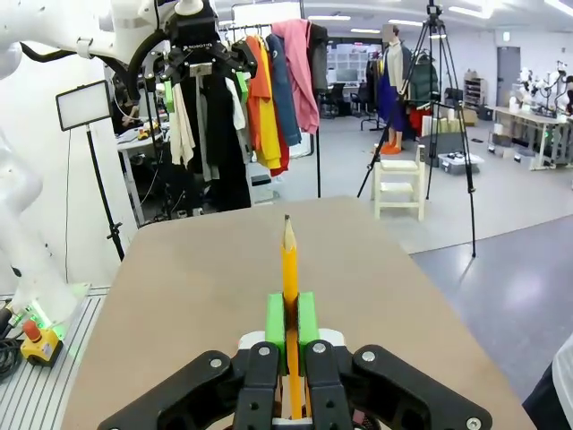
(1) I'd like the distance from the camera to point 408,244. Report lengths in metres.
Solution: 2.34 meters
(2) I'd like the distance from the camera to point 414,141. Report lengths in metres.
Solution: 4.77 meters
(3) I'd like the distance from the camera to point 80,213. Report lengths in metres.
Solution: 1.36 meters
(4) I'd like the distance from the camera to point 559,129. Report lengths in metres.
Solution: 3.80 meters
